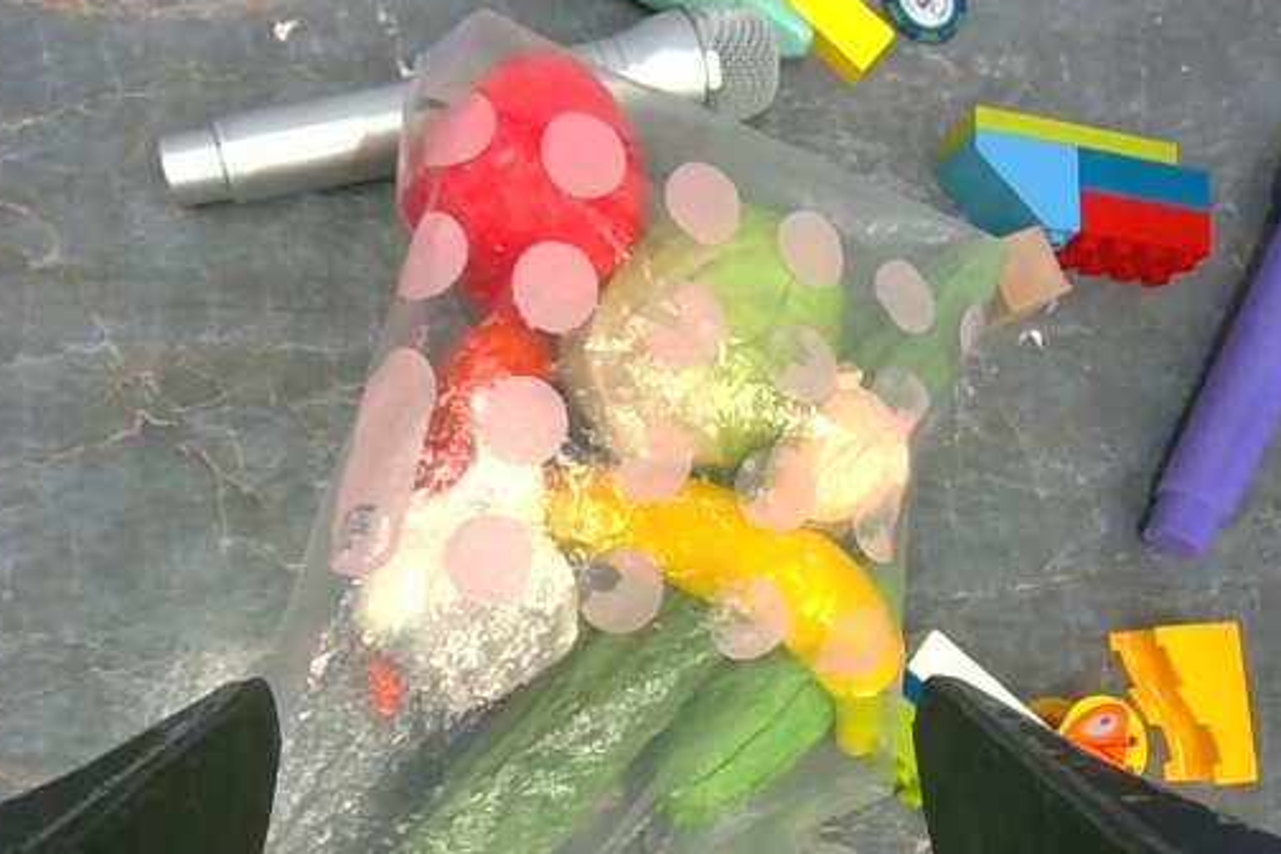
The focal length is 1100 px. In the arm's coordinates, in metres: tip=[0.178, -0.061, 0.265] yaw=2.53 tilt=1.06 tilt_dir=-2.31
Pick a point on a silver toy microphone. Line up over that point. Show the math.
Silver toy microphone: pixel (700, 49)
Where the gripper would land: (466, 734)
Offset right in the image ≈ 0.084 m
Offset up in the image ≈ 0.252 m
Image right, in the arm's axes = (cos(yaw), sin(yaw)) = (cos(2.53), sin(2.53)) = (-0.819, 0.574)
Image up, in the arm's axes = (-sin(yaw), cos(yaw)) = (-0.574, -0.819)
Move = offset right × image right + offset up × image up = 0.084 × (-0.819, 0.574) + 0.252 × (-0.574, -0.819) = (-0.213, -0.158) m
New position = tip + move = (0.178, -0.061) + (-0.213, -0.158) = (-0.035, -0.219) m
Distance to move = √((-0.213)² + (-0.158)²) = 0.265 m
Lined up already (within 0.02 m)? 0.265 ≥ 0.02, so no
